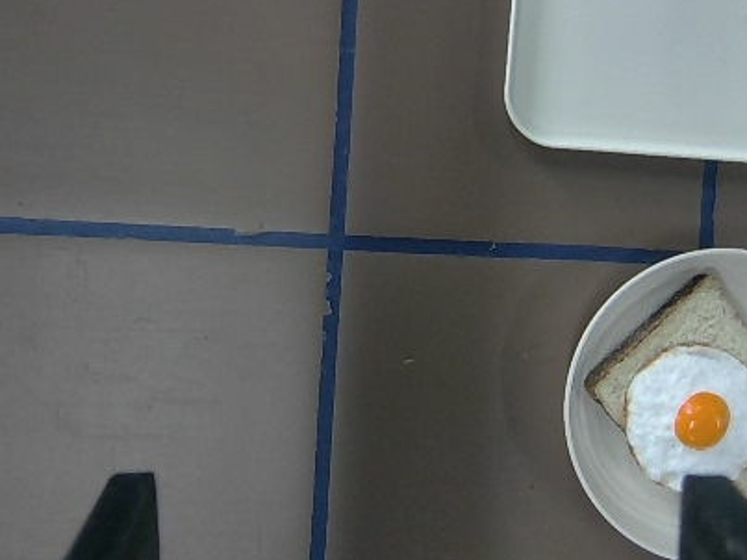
Distance from the fingertips to the bread: 17.1 inches.
